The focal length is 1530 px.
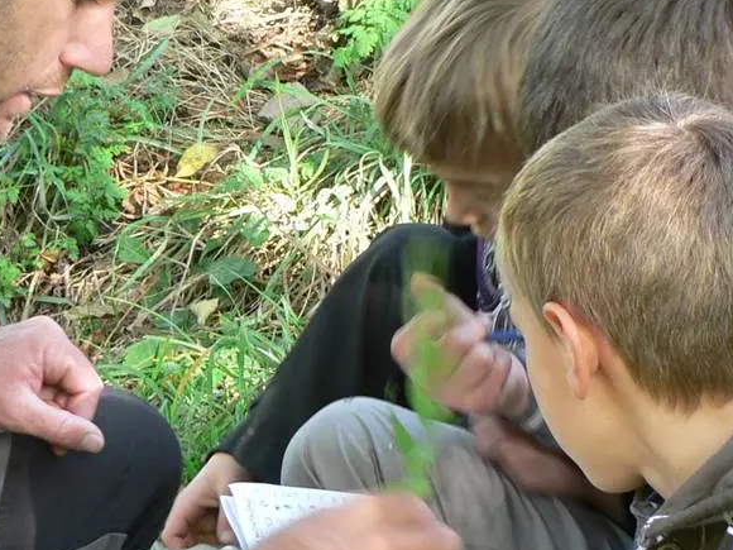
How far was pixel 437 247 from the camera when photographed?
10.2ft

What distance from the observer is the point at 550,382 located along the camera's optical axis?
6.68 ft

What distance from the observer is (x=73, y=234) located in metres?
4.66

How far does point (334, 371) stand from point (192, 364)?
37.2 inches

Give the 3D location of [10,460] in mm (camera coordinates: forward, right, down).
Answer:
(2592, -608, 318)

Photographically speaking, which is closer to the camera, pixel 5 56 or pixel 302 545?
pixel 302 545

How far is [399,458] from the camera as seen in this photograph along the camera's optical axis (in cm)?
271

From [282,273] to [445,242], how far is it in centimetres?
131

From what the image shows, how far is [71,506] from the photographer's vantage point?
2.65m

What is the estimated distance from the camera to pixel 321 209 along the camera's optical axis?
446 cm

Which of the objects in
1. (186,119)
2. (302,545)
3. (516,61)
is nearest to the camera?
(302,545)

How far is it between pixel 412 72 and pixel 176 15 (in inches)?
108

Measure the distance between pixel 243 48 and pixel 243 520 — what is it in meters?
3.01

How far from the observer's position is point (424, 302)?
2775 mm

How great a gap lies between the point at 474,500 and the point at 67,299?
7.00 feet

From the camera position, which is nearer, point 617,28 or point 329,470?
point 617,28

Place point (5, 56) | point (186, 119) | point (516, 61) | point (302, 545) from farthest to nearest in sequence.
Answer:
point (186, 119) > point (516, 61) > point (5, 56) > point (302, 545)

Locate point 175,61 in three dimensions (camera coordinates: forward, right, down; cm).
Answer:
(521, -65, -73)

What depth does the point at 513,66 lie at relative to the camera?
2707 millimetres

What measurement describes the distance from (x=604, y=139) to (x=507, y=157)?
29.6 inches

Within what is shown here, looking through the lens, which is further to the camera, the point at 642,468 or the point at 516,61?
the point at 516,61

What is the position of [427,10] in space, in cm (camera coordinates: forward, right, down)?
(293, 12, -50)

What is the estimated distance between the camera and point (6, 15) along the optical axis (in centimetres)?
212
